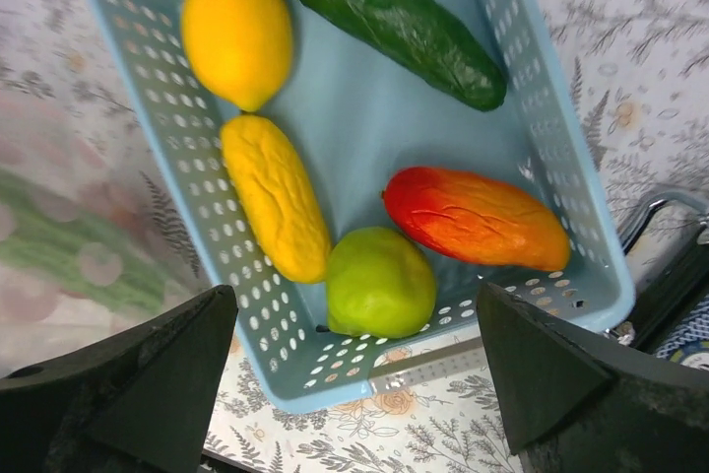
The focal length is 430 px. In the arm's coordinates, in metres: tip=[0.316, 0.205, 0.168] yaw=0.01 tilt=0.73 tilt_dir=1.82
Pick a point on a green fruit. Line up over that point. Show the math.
Green fruit: pixel (380, 286)
Where the gripper would land: (398, 239)
Gap right in the picture ≈ -0.007 m
Gap up in the picture ≈ -0.024 m
Picture right, in the arm's axes = (cos(yaw), sin(yaw)) = (cos(0.01), sin(0.01)) = (1.000, 0.010)
Picture up, in the arm's axes = (-sin(yaw), cos(yaw)) = (-0.010, 1.000)
Move = gap right × picture right + gap up × picture up = -0.007 × (1.000, 0.010) + (-0.024) × (-0.010, 1.000) = (-0.007, -0.024) m
New position = tip + move = (0.316, 0.205) + (-0.007, -0.024) = (0.309, 0.181) m
Distance to move = √((-0.007)² + (-0.024)²) = 0.025 m
Lined up already (within 0.02 m)? 0.025 ≥ 0.02, so no
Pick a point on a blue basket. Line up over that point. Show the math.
Blue basket: pixel (369, 123)
Where the gripper would land: (398, 239)
Gap right in the picture ≈ -0.026 m
Gap up in the picture ≈ 0.073 m
Picture right, in the arm's axes = (cos(yaw), sin(yaw)) = (cos(0.01), sin(0.01)) = (1.000, 0.010)
Picture up, in the arm's axes = (-sin(yaw), cos(yaw)) = (-0.010, 1.000)
Move = gap right × picture right + gap up × picture up = -0.026 × (1.000, 0.010) + 0.073 × (-0.010, 1.000) = (-0.027, 0.073) m
New position = tip + move = (0.316, 0.205) + (-0.027, 0.073) = (0.289, 0.278) m
Distance to move = √((-0.027)² + 0.073²) = 0.078 m
Lined up already (within 0.02 m)? 0.078 ≥ 0.02, so no
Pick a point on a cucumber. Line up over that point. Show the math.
Cucumber: pixel (410, 29)
Where the gripper would land: (398, 239)
Gap right in the picture ≈ 0.006 m
Gap up in the picture ≈ 0.121 m
Picture right, in the arm's axes = (cos(yaw), sin(yaw)) = (cos(0.01), sin(0.01)) = (1.000, 0.010)
Picture up, in the arm's axes = (-sin(yaw), cos(yaw)) = (-0.010, 1.000)
Move = gap right × picture right + gap up × picture up = 0.006 × (1.000, 0.010) + 0.121 × (-0.010, 1.000) = (0.005, 0.121) m
New position = tip + move = (0.316, 0.205) + (0.005, 0.121) = (0.321, 0.326) m
Distance to move = √(0.005² + 0.121²) = 0.121 m
Lined up already (within 0.02 m)? 0.121 ≥ 0.02, so no
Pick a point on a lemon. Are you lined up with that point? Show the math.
Lemon: pixel (235, 30)
Where the gripper would land: (398, 239)
Gap right in the picture ≈ -0.093 m
Gap up in the picture ≈ 0.123 m
Picture right, in the arm's axes = (cos(yaw), sin(yaw)) = (cos(0.01), sin(0.01)) = (1.000, 0.010)
Picture up, in the arm's axes = (-sin(yaw), cos(yaw)) = (-0.010, 1.000)
Move = gap right × picture right + gap up × picture up = -0.093 × (1.000, 0.010) + 0.123 × (-0.010, 1.000) = (-0.094, 0.122) m
New position = tip + move = (0.316, 0.205) + (-0.094, 0.122) = (0.222, 0.327) m
Distance to move = √((-0.094)² + 0.122²) = 0.154 m
Lined up (within 0.02 m)? 0.154 ≥ 0.02, so no
